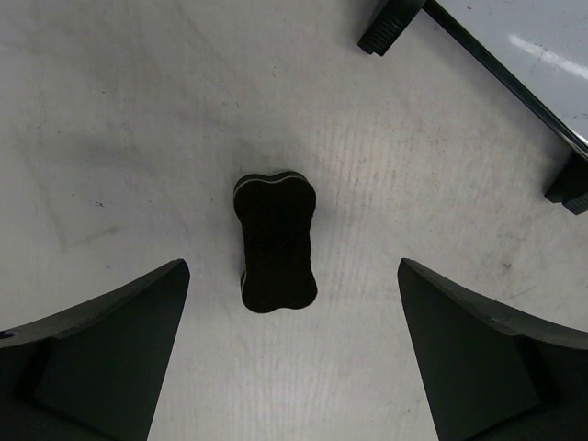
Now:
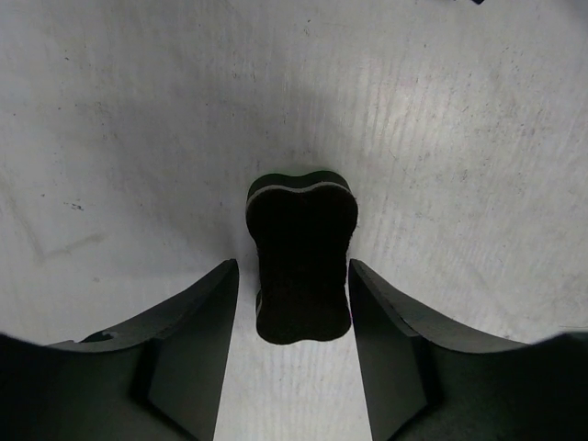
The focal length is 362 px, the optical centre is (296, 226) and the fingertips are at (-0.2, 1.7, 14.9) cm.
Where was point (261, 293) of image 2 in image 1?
[245, 267]
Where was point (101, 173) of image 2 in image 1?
[121, 176]
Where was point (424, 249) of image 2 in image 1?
[370, 233]
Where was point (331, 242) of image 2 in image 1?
[298, 223]
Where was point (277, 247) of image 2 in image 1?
[257, 226]
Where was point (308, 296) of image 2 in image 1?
[282, 267]
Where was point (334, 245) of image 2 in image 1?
[301, 226]
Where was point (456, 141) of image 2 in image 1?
[384, 149]
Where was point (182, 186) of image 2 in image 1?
[183, 185]
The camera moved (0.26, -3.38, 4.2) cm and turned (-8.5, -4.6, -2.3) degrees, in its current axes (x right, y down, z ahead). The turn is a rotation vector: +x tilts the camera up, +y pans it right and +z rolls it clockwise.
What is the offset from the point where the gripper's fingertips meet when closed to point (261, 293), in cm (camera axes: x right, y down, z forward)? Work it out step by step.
Match in image 1: (245, 267)
Lens distortion: small
Corrected for the turn = (245, 267) rotated by (8.5, 4.6, 2.3) degrees = (274, 212)
Parallax in y = 212 − 293 = -81 px
Pixels from centre = 212 − 226 = -14 px
Depth = (focal length × move down − pixels from centre × move ahead) / parallax = (362 × (-3.38) − (-14) × 4.2) / (-81) = (-1223.56 − (-58.8)) / (-81) = -1164.76 / (-81) = 14.4 cm
Right of the camera = (x − centre x) × depth / focal length = (261 − 296) × 14.4 / 362 = -1.4 cm
Down from the camera = (y − centre y) × depth / focal length = (293 − 226) × 14.4 / 362 = 2.7 cm
From the fingertips = (right, down, depth) − fingertips = (-1.4, 2.7, 14.4) − (-0.2, 1.7, 14.9) = (-1.2, 1.0, -0.5) cm
Between the fingers? yes
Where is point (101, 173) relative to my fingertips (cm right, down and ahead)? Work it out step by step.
Match in image 1: (121, 176)
Lens distortion: small
Corrected for the turn = (121, 176) rotated by (8.5, 4.6, 2.3) degrees = (154, 116)
Parallax in y = 116 − 173 = -57 px
Pixels from centre = 116 − 226 = -110 px
Depth = (focal length × move down − pixels from centre × move ahead) / parallax = (362 × (-3.38) − (-110) × 4.2) / (-57) = (-1223.56 − (-462)) / (-57) = -761.56 / (-57) = 13.4 cm
Right of the camera = (x − centre x) × depth / focal length = (101 − 296) × 13.4 / 362 = -7.2 cm
Down from the camera = (y − centre y) × depth / focal length = (173 − 226) × 13.4 / 362 = -2.0 cm
From the fingertips = (right, down, depth) − fingertips = (-7.2, -2.0, 13.4) − (-0.2, 1.7, 14.9) = (-7.0, -3.7, -1.5) cm
Between the fingers? no
